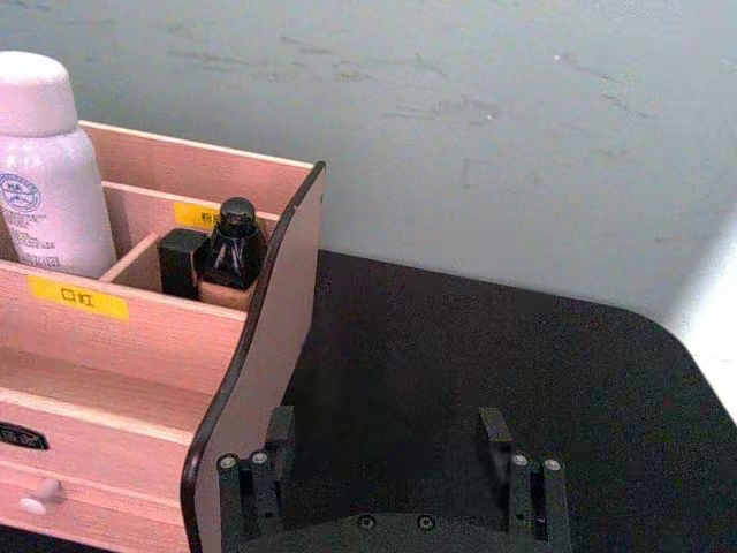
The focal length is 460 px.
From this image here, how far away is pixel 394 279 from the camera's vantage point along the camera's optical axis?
1.426 feet

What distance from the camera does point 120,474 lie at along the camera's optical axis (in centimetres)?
18.9

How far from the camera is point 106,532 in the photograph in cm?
21.6

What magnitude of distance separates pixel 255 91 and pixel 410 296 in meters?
0.225

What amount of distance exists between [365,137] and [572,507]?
12.37 inches

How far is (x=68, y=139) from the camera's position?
0.205 meters

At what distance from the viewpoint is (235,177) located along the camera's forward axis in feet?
0.960

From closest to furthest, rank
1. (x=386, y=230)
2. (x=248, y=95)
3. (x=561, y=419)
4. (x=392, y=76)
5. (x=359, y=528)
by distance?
(x=359, y=528), (x=561, y=419), (x=392, y=76), (x=248, y=95), (x=386, y=230)

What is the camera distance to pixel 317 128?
1.299 feet

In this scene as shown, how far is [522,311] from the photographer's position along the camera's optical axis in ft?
1.373

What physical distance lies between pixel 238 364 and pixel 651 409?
1.049ft

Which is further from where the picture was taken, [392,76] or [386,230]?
[386,230]

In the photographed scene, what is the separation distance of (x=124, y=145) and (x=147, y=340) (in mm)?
144

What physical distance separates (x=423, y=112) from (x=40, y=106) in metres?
0.269

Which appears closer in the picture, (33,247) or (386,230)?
(33,247)

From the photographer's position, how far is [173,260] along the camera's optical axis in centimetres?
22.0

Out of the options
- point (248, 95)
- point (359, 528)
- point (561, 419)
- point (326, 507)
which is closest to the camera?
point (359, 528)

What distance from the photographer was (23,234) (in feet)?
0.703

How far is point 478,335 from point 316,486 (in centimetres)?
19.0

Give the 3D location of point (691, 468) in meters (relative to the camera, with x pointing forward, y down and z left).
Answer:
(0.308, 0.131, -0.223)

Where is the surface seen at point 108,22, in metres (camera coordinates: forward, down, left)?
(0.372, -0.211, 0.213)

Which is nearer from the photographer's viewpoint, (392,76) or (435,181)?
(392,76)

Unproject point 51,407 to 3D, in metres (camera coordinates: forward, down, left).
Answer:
(0.173, 0.050, 0.121)
